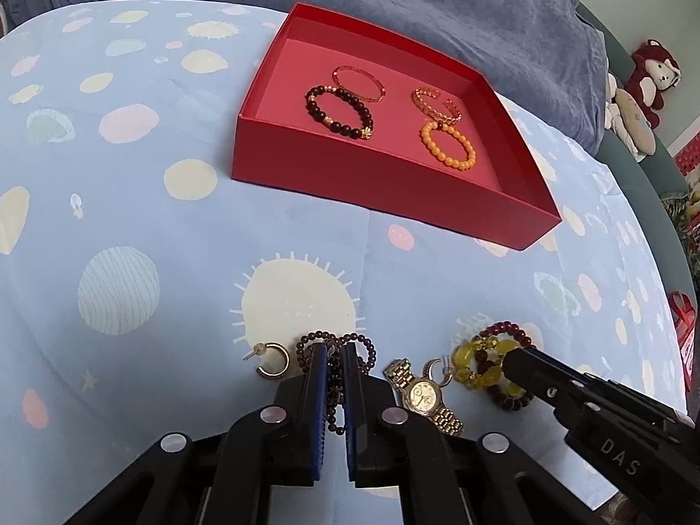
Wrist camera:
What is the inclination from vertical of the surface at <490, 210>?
~1°
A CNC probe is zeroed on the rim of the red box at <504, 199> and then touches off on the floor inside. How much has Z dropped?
~0.048 meters
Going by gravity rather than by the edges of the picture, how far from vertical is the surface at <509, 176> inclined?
~3°
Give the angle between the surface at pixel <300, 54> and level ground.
~1°
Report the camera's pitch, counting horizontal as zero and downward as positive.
~54°
